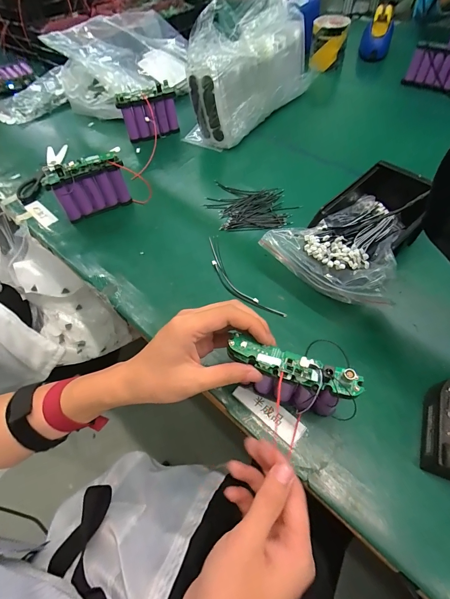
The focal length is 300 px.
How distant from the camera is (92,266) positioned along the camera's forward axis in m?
0.47

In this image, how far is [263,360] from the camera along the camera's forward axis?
0.864ft

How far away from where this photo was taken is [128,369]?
280 mm

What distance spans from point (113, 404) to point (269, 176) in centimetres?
53.5

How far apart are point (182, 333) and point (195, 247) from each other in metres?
0.23

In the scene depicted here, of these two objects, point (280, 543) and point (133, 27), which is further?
point (133, 27)

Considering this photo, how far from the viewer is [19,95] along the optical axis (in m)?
0.86

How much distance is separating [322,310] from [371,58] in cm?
84.7

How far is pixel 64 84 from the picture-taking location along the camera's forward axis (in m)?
0.81

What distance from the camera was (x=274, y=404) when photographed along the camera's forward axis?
326 millimetres

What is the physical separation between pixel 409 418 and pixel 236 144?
573 millimetres

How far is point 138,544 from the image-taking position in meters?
0.36

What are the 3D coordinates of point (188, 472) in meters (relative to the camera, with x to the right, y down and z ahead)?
(-0.060, 0.281, 0.491)

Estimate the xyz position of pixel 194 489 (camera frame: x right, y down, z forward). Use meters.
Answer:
(-0.045, 0.280, 0.444)

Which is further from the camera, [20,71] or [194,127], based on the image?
[20,71]

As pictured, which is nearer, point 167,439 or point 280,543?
point 280,543

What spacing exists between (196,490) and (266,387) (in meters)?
0.23

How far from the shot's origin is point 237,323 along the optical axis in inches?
10.30

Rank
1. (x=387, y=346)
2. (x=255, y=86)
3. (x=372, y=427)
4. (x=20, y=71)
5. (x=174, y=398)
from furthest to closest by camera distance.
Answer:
(x=20, y=71)
(x=255, y=86)
(x=387, y=346)
(x=372, y=427)
(x=174, y=398)

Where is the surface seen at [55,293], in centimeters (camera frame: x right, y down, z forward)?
(-32.0, -1.1, 57.2)

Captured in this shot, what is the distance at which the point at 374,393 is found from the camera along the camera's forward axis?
0.34 meters

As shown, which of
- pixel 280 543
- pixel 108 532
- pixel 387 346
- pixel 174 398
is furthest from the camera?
pixel 108 532

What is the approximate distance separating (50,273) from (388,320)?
59.6cm
